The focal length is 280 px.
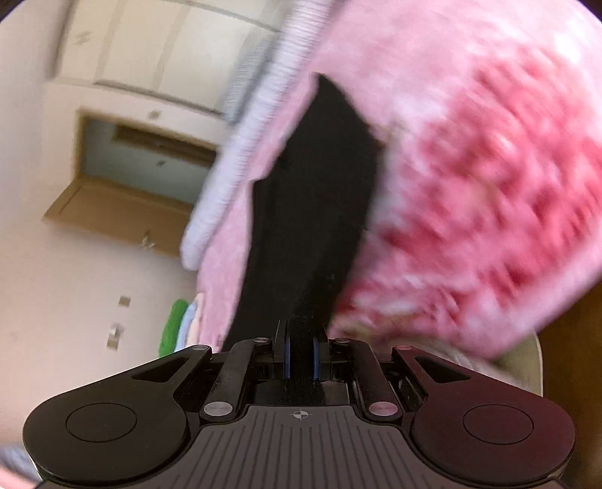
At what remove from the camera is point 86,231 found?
188.5 cm

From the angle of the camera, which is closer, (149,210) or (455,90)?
(455,90)

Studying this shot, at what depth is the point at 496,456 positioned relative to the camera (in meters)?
0.035

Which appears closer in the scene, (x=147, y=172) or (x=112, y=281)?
(x=112, y=281)

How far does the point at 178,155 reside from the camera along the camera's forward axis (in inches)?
94.38

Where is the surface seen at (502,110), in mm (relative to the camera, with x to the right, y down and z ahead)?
(158, -118, 156)

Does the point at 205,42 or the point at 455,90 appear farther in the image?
the point at 205,42

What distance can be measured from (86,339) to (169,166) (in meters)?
1.806

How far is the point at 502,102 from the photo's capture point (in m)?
0.155

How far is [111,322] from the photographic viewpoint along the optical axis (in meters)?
1.637

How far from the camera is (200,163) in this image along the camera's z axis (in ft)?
8.049

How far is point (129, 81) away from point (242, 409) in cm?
243.8

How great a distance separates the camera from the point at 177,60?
59.04 inches

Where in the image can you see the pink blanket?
(471, 189)

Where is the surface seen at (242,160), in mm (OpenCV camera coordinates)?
(-220, -377, 999)

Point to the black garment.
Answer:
(315, 211)

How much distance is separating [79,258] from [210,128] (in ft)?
4.803

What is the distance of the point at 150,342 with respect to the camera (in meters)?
1.713

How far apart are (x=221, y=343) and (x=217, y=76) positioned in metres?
1.829
